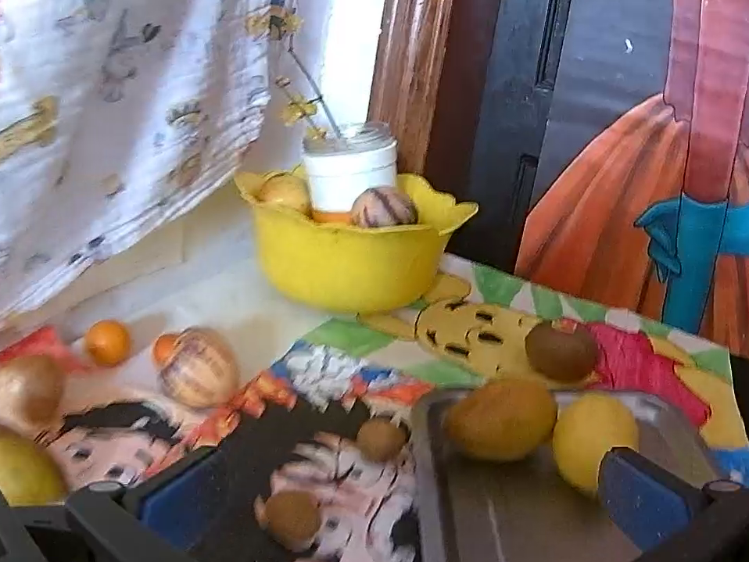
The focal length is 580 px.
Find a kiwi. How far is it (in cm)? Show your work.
Position in the image: (563, 356)
Edges: (525, 347), (599, 359)
Apparent size = √((599 − 525)² + (359 − 347)²) = 75 px
Real size ≈ 6.4 cm
Distance from the camera = focal length × real size ÷ apparent size = 580 × 6.4 ÷ 75 = 49.5 cm
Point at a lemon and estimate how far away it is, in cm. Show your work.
Position in the image: (597, 423)
Edges: (560, 473), (622, 403)
Apparent size = √((622 − 560)² + (473 − 403)²) = 94 px
Real size ≈ 5.7 cm
Distance from the camera = focal length × real size ÷ apparent size = 580 × 5.7 ÷ 94 = 35.2 cm
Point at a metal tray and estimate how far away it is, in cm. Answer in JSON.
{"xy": [507, 532], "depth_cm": 30.5}
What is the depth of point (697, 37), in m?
0.676
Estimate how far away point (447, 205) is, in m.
0.575
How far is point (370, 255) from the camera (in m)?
0.463
